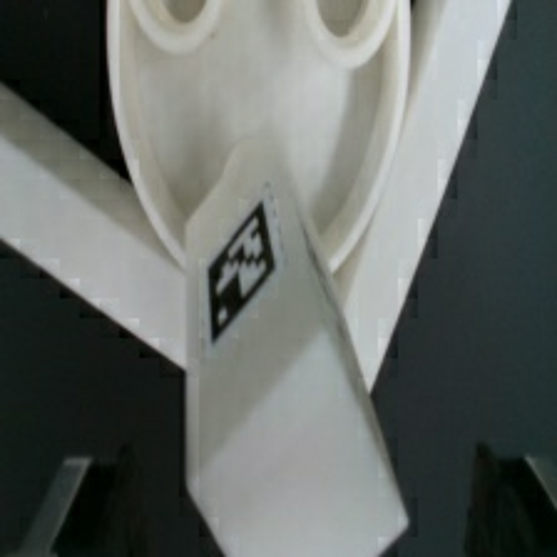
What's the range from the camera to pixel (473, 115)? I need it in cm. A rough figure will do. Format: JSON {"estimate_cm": 17}
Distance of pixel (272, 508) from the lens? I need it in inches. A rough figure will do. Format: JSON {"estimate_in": 3}
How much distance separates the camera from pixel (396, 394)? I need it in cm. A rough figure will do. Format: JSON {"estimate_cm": 19}
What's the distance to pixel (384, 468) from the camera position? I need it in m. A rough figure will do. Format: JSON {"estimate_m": 0.09}
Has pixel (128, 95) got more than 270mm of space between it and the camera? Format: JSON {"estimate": false}
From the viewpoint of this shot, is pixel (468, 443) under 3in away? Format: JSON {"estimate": false}
